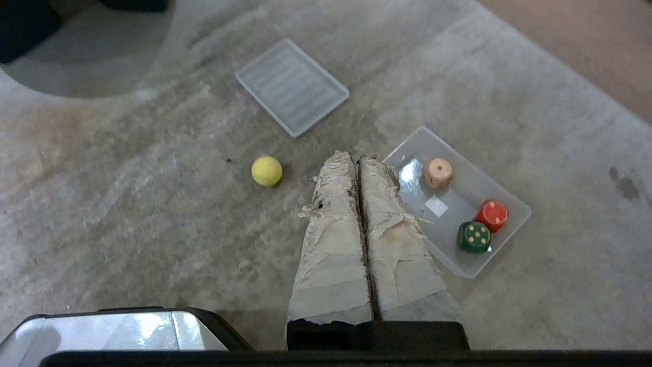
What's the z-distance of the point at column 538, row 121 from the camera?
=> roughly 73.8 centimetres
Tell me how far into the scene the point at column 148, row 220 sits, measured from the camera.
=> roughly 75.0 centimetres
What's the distance from my viewpoint to the point at column 201, row 105?
=> roughly 86.0 centimetres
Check which of the point at column 323, row 85 and the point at column 432, row 200 is farther from the camera.
=> the point at column 323, row 85
Tell me the distance from the camera to the point at column 16, row 19.
=> roughly 94.4 centimetres
In three-dimensional space, how far apart are the point at column 148, row 220 and the point at column 16, row 19?
=> roughly 76.8 centimetres
From this vantage point, how far off is the point at column 311, row 33?
=> roughly 91.5 centimetres
How far is the point at column 323, row 85 away from the point at column 432, row 200?
=> roughly 39.6 centimetres
